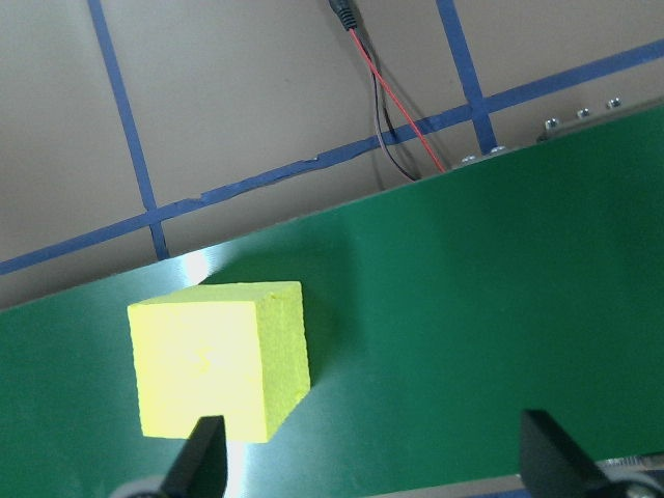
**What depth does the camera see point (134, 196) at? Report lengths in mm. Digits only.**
362

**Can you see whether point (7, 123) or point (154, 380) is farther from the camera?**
point (7, 123)

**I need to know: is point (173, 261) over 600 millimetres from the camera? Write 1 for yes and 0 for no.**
0

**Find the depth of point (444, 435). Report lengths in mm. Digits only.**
238

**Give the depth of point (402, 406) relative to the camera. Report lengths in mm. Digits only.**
243

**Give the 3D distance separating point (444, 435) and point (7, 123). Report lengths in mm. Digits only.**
404

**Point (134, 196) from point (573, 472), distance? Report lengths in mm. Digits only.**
337

